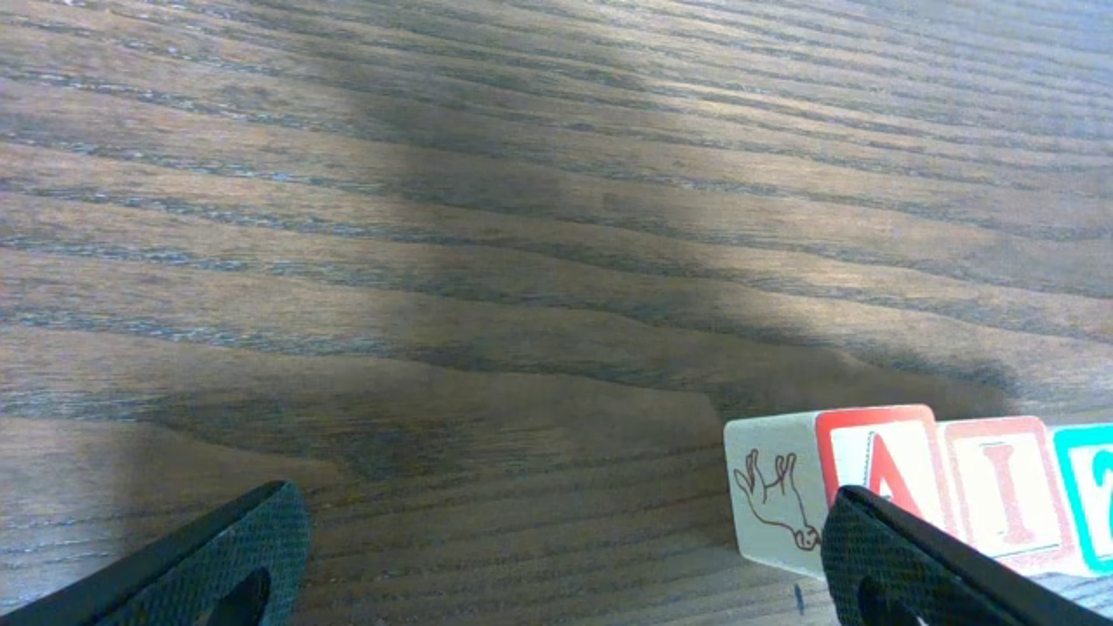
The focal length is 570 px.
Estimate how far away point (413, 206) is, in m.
0.12
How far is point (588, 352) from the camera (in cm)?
12.4
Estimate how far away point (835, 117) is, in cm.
16.5
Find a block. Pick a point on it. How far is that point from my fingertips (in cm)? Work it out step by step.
Where the fingertips would meet: pixel (555, 513), depth ≈ 9.5 cm
Block: pixel (1084, 444), depth ≈ 12.2 cm
Ahead = object depth − fingertip depth = 12.2 − 9.5 = 2.7 cm
Right of the fingertips ≈ 11.5 cm
Down from the fingertips ≈ -0.5 cm
Straight-line distance = √(ahead² + right² + down²) = √(2.7² + 11.5² + (-0.5)²) = 11.8 cm
